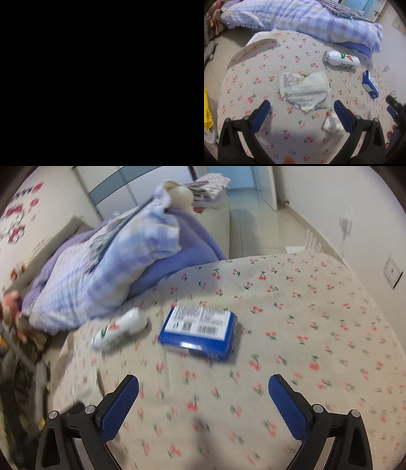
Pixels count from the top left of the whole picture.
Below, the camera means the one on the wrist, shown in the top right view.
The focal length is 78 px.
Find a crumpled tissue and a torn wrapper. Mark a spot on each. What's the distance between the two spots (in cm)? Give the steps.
Crumpled tissue: at (331, 124), depth ≈ 11.8 cm
Torn wrapper: at (304, 89), depth ≈ 13.8 cm
Offset in the image plane ≈ 8.2 cm
Depth offset = 13.8 - 11.8 = 2.0 cm
Distance = sqrt(offset in the image plane^2 + depth offset^2) = sqrt(8.2^2 + 2.0^2) = 8.4 cm
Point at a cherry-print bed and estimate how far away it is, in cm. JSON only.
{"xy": [254, 70], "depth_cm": 14.5}
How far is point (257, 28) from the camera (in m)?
0.342
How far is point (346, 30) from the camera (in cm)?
16.3
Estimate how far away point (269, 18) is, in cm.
25.3
